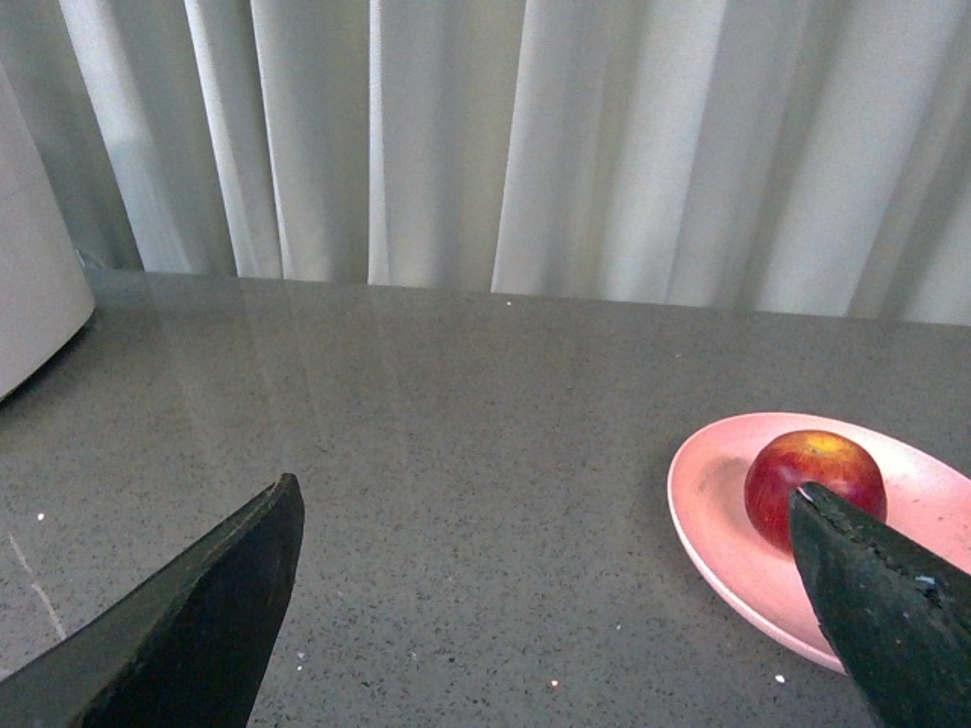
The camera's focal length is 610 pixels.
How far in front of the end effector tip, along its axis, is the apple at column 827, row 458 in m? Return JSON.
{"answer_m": 0.213}
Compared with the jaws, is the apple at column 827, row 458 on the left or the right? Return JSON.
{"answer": "right"}
